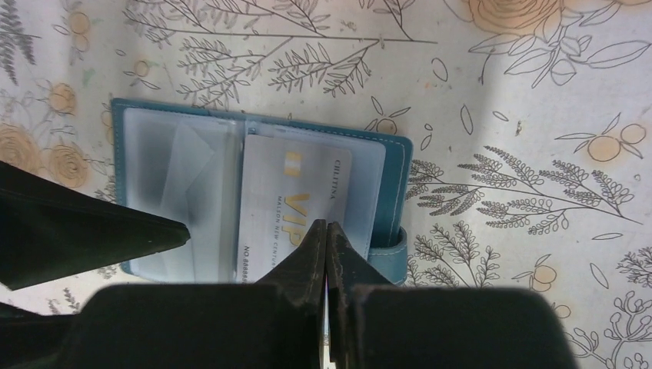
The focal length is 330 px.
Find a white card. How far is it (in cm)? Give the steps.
Location: (295, 172)
Edges: (240, 208), (344, 215)
Apparent size = sqrt((344 - 240)^2 + (215 - 208)^2) = 104 px
Actual size: about 5.3 cm
Depth = focal length * actual size / apparent size = 330 * 5.3 / 104 = 16.8 cm
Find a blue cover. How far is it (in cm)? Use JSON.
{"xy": [397, 144], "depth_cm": 14.9}
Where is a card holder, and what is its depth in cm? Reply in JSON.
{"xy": [177, 147], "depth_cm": 16.8}
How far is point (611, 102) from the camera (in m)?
0.13
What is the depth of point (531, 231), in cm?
14.9
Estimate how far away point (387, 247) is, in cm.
15.7
